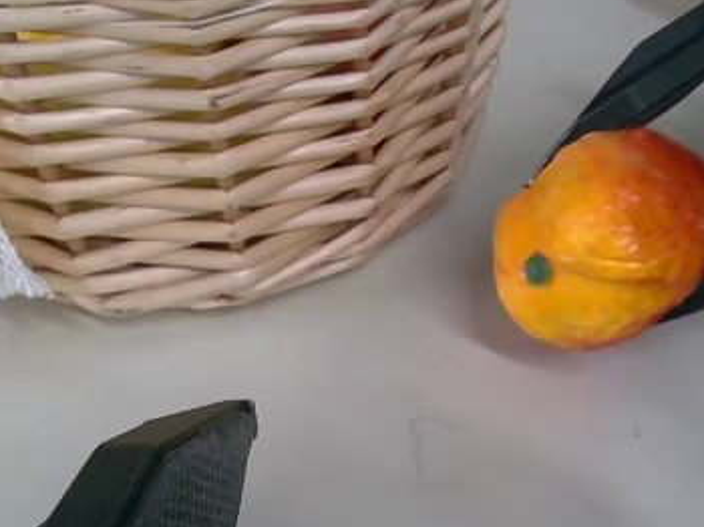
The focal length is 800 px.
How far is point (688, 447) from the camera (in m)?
0.19
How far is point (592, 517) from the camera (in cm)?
17.9
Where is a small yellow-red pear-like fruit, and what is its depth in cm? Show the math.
Location: (608, 234)
Edges: (517, 322), (697, 155)
Apparent size = √((697 − 517)² + (322 − 155)²) = 246 px
True size ≈ 5.5 cm
Distance from the camera = focal length × true size / apparent size = 800 × 5.5 / 246 = 17.9 cm
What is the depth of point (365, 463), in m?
0.18
